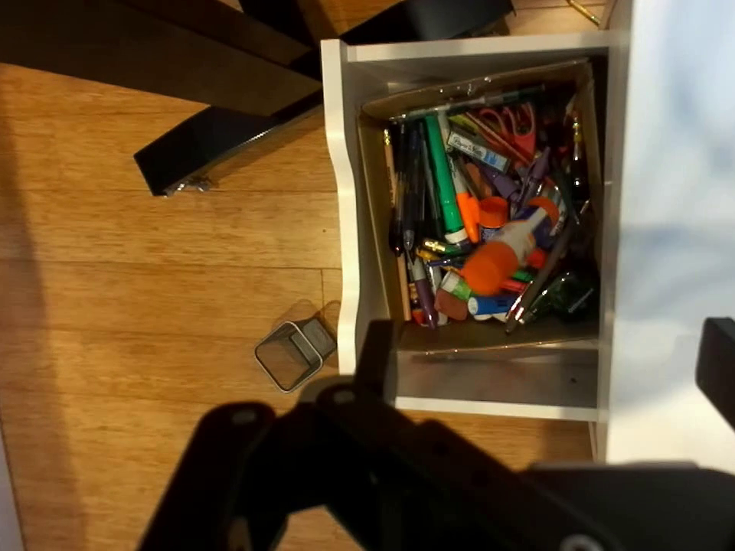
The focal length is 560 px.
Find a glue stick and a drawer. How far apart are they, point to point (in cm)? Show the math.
Glue stick: at (490, 266), depth: about 54.4 cm
Drawer: at (473, 372), depth: about 58.3 cm
Gap in the image plane: about 11.0 cm
Depth gap = 58.3 - 54.4 = 3.9 cm
Total distance = sqrt(gap in the image plane^2 + depth gap^2) = sqrt(11.0^2 + 3.9^2) = 11.7 cm
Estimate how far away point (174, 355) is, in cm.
110.2
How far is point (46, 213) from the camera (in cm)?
109.9
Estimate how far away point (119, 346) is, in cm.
112.1
